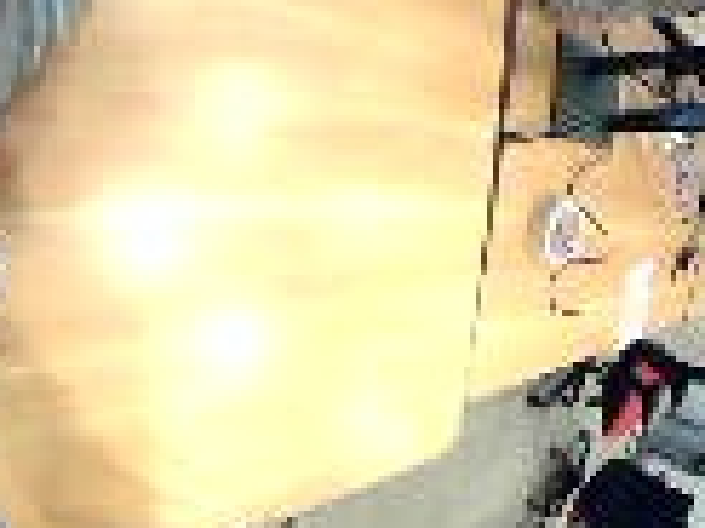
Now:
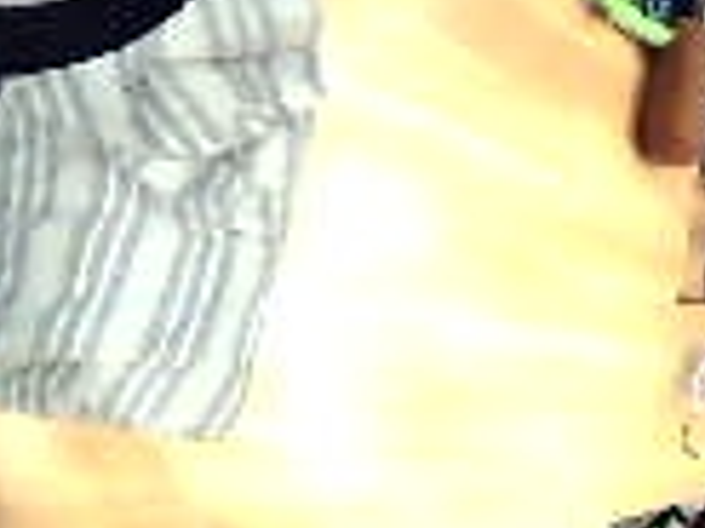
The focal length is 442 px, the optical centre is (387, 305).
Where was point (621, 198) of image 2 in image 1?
[383, 1]
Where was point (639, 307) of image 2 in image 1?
[435, 130]
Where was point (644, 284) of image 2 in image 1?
[439, 103]
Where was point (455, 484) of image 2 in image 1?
[210, 363]
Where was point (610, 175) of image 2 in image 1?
out of view
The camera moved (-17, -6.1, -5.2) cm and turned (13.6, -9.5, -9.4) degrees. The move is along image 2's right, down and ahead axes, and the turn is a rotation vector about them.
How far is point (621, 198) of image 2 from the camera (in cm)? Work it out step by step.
Match in image 1: (383, 1)
Lens distortion: too large to triangulate
Depth by eye ≈ 46.8 cm
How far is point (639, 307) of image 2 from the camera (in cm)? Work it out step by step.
Match in image 1: (435, 130)
Lens distortion: too large to triangulate
Depth by eye ≈ 51.0 cm
